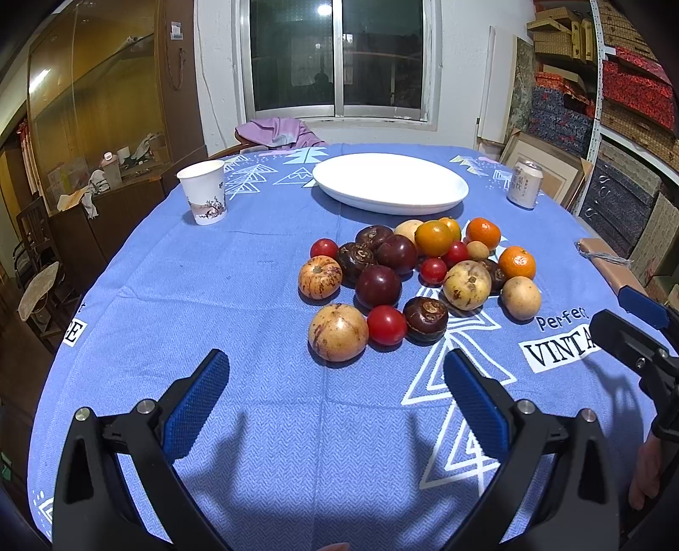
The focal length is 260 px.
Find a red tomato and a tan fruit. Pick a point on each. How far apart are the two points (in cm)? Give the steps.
Red tomato: pixel (386, 325), depth ≈ 18.7 cm
Tan fruit: pixel (338, 333), depth ≈ 17.3 cm
Difference in the image plane ≈ 3.5 cm
Depth difference = 18.7 - 17.3 = 1.4 cm
Straight-line distance = √(difference in the image plane² + depth difference²) = √(3.5² + 1.4²) = 3.8 cm
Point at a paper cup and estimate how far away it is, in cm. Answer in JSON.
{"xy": [203, 197], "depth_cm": 32.1}
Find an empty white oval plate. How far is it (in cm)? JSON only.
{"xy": [391, 182], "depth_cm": 43.7}
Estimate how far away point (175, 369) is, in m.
0.172
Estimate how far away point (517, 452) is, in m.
0.044
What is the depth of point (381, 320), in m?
0.189
